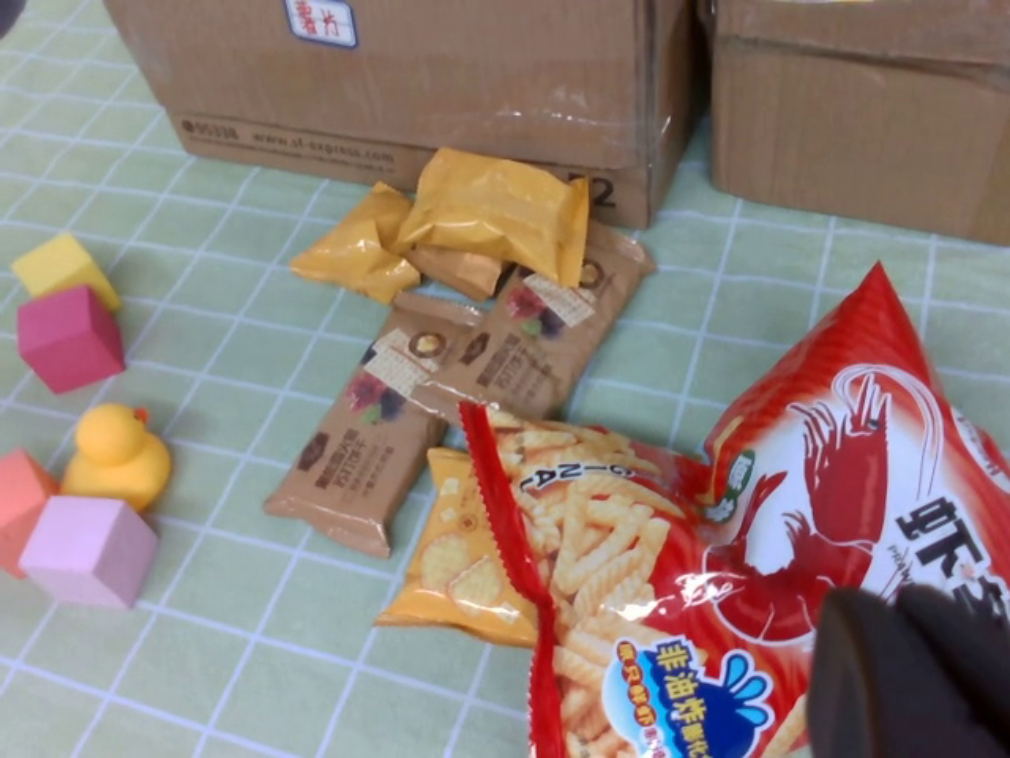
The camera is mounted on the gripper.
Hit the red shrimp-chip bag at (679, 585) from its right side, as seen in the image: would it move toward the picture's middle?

yes

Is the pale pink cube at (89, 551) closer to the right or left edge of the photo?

left

